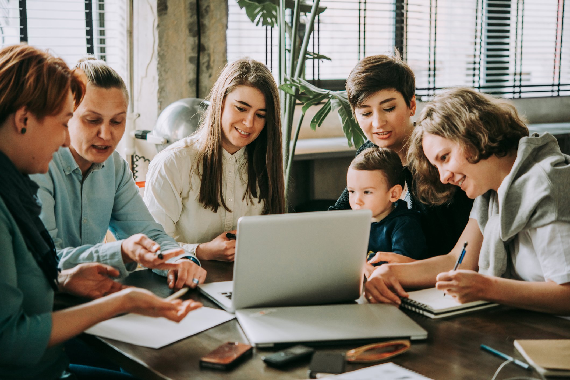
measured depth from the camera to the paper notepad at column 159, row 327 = 1.66 meters
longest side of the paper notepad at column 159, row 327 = 0.31 meters
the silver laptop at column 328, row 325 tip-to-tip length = 0.38 meters
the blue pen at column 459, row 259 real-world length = 0.13 meters
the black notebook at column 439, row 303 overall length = 0.21 meters
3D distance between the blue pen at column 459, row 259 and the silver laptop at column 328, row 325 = 0.37 meters
